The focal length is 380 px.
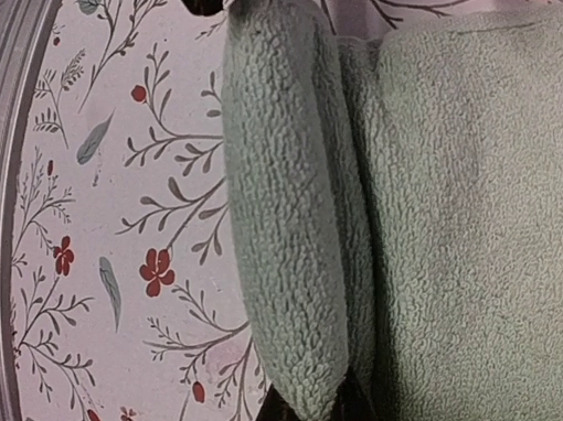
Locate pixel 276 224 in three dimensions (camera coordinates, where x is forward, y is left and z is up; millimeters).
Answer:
(80, 1, -3)

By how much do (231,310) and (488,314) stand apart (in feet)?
0.267

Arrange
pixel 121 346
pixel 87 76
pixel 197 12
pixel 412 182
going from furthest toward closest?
pixel 87 76
pixel 121 346
pixel 412 182
pixel 197 12

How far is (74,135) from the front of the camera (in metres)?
0.170

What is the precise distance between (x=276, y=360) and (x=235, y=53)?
0.072 meters

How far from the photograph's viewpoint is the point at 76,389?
15.3 centimetres

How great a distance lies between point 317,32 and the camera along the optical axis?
94 mm

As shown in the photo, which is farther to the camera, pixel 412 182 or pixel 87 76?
pixel 87 76

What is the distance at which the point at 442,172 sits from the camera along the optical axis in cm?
9.7

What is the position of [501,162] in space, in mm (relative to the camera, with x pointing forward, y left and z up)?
(93, -62, 13)

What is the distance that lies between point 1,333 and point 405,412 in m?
0.230

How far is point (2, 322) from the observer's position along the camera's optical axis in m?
0.184

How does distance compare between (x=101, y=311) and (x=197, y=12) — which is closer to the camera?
(x=197, y=12)

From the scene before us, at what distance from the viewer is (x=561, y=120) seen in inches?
3.35

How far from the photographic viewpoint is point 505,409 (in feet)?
0.266

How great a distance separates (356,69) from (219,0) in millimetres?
47

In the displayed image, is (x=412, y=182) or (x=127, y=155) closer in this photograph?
(x=412, y=182)

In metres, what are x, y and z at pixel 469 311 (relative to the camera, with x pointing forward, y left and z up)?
(0.091, -0.050, -0.028)

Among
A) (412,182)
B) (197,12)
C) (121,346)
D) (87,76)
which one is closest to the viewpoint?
(197,12)

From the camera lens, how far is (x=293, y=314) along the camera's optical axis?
7.7cm

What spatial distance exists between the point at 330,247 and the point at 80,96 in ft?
0.532

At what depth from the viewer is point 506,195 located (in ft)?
0.300
